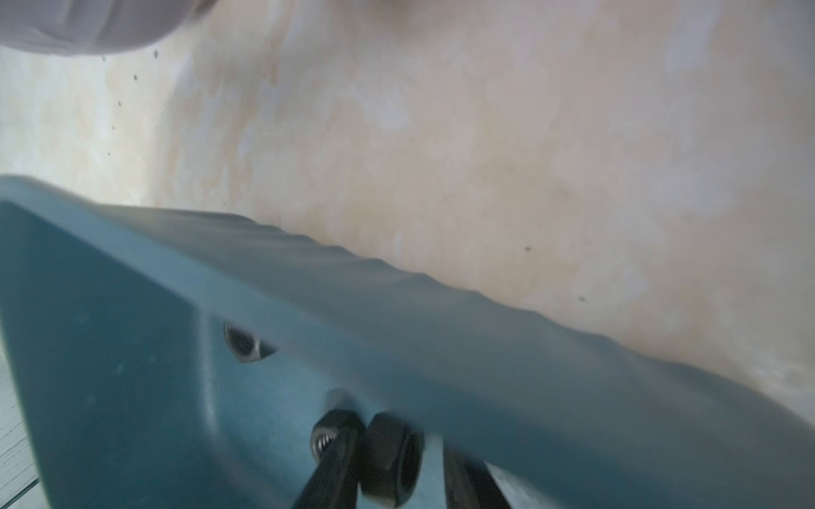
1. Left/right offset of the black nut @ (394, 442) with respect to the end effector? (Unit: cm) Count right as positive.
-0.3
